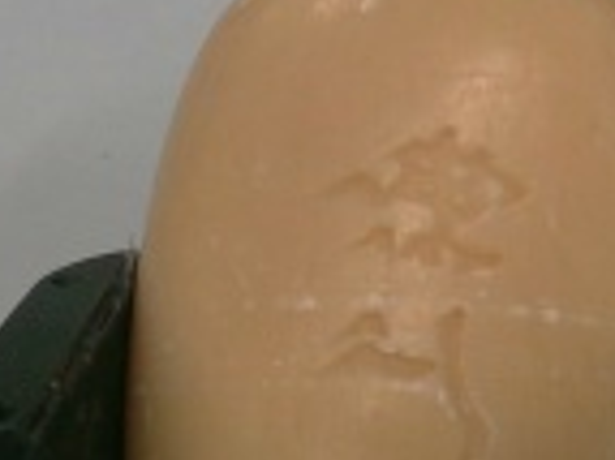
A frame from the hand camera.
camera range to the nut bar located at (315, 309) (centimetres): No nut bar in view
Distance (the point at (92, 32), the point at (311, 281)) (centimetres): 13.3
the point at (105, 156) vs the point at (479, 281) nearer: point at (479, 281)
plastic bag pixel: Not in view
